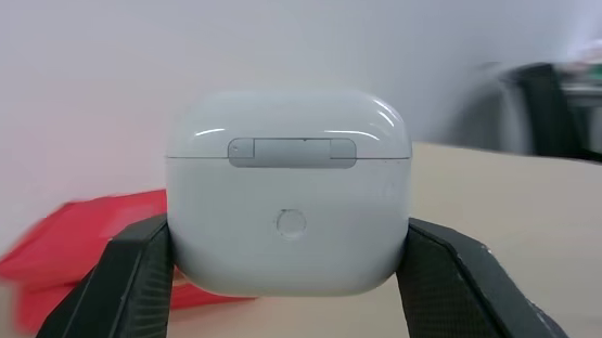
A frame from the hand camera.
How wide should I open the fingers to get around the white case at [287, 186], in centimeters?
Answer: My estimate is 5.1 cm.
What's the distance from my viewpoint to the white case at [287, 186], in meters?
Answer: That's 0.088 m.
